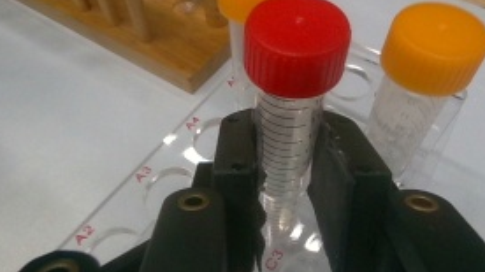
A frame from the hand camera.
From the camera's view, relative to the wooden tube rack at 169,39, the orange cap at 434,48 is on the right.
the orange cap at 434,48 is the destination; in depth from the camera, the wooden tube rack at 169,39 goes closer
